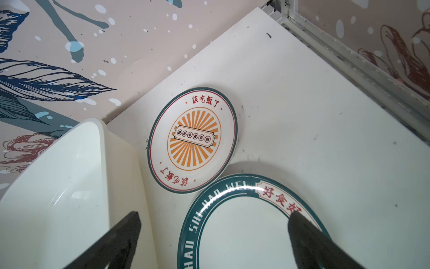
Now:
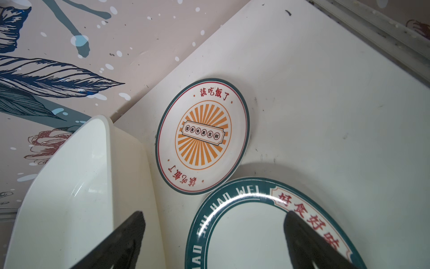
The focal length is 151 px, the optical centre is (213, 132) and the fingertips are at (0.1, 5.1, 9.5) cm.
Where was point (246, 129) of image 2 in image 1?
[234, 132]
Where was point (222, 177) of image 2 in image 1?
[212, 175]
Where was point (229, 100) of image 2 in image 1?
[219, 107]
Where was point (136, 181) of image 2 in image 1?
[129, 182]
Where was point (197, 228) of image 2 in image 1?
[189, 225]
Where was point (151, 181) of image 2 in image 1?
[142, 184]
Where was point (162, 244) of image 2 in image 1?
[154, 244]
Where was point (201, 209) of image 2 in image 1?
[193, 206]
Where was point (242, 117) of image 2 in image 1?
[231, 122]
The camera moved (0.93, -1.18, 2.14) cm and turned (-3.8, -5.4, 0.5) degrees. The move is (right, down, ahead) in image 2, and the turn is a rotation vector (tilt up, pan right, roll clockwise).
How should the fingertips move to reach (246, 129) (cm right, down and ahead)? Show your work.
Same point in image 1: (234, 132)
Lens distortion: small
With the camera's turn undone = (234, 132) rotated by (3.8, 5.4, -0.5) degrees = (249, 122)
Parallax in y = 122 - 129 = -7 px, too small to triangulate
Estimated depth ≈ 20.7 cm
Right of the camera = (x - centre x) * depth / focal length = (246 - 213) * 20.7 / 151 = 4.5 cm
Down from the camera = (y - centre y) * depth / focal length = (129 - 132) * 20.7 / 151 = -0.4 cm
Offset = (right, down, depth) - fingertips = (4.5, -0.4, 20.7) - (0.1, 5.1, 9.5) = (4.4, -5.5, 11.2) cm
If I closed now, would that point be between the fingertips? no
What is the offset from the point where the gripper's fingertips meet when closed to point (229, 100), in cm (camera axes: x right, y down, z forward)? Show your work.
Same point in image 1: (219, 107)
Lens distortion: small
With the camera's turn undone = (219, 107) rotated by (3.8, 5.4, -0.5) degrees = (233, 96)
Parallax in x = 233 - 229 = 4 px, too small to triangulate
Estimated depth ≈ 24.2 cm
Right of the camera ≈ 2.6 cm
Down from the camera ≈ -4.8 cm
Offset = (right, down, depth) - fingertips = (2.6, -4.8, 24.2) - (0.1, 5.1, 9.5) = (2.5, -9.9, 14.7) cm
If I closed now, would that point be between the fingertips? no
